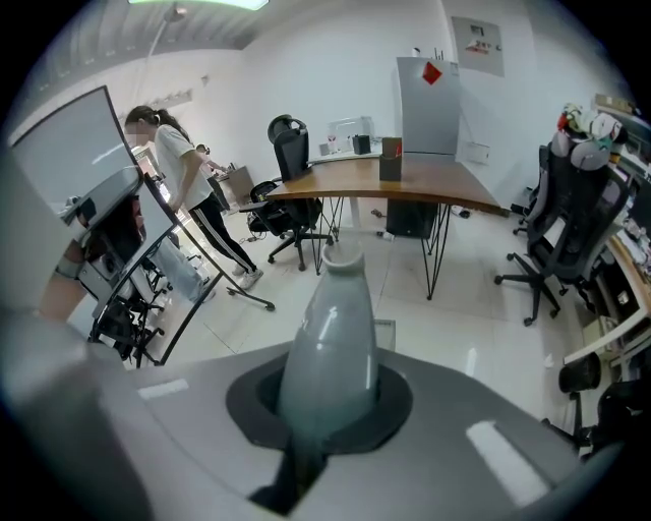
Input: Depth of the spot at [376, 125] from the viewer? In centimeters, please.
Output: 144.2
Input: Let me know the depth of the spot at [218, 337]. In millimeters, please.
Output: 1036
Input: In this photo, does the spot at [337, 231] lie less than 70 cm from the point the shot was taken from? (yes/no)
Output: No
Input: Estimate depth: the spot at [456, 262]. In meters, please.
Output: 1.074
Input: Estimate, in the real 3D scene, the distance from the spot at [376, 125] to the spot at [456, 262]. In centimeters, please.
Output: 175.3
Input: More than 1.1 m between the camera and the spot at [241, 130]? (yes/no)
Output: Yes
